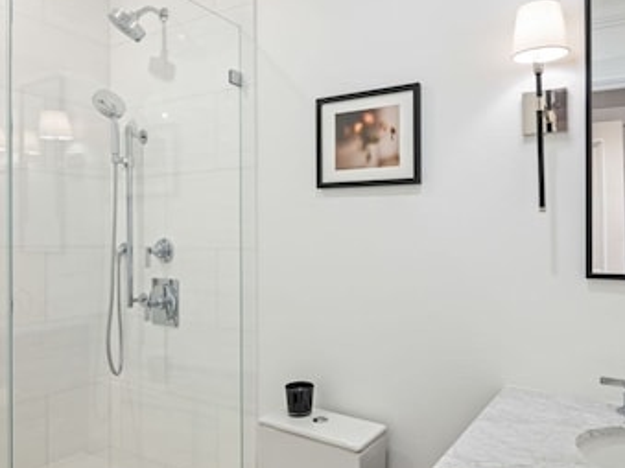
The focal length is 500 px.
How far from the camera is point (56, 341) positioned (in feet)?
6.17

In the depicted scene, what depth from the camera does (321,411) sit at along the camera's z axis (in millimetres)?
1765

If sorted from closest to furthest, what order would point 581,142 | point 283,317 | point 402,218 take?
1. point 581,142
2. point 402,218
3. point 283,317

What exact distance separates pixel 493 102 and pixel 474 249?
449 millimetres

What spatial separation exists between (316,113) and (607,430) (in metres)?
1.33

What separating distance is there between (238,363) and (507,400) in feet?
3.54

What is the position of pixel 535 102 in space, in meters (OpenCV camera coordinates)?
(0.64, -0.38, 1.35)

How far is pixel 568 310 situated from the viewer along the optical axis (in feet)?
4.30

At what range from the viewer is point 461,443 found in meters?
1.07

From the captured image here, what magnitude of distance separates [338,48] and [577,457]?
4.76 feet

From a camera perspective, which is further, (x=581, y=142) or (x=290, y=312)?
(x=290, y=312)

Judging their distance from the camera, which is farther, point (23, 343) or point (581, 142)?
point (23, 343)

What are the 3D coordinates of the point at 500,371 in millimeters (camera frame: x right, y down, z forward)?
(565, 409, 1414)

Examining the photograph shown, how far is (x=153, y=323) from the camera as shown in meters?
1.98

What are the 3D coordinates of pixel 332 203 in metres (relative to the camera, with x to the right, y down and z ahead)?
(0.08, -0.11, 1.77)

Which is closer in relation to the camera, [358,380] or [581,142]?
[581,142]

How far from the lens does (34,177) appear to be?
5.81 ft

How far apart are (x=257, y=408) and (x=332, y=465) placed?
527 millimetres

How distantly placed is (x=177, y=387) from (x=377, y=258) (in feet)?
3.09

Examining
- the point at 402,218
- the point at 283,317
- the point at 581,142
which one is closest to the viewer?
the point at 581,142

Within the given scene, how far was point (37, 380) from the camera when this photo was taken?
1857 mm

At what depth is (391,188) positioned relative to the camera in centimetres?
163

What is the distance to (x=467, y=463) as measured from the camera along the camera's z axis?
3.20 feet
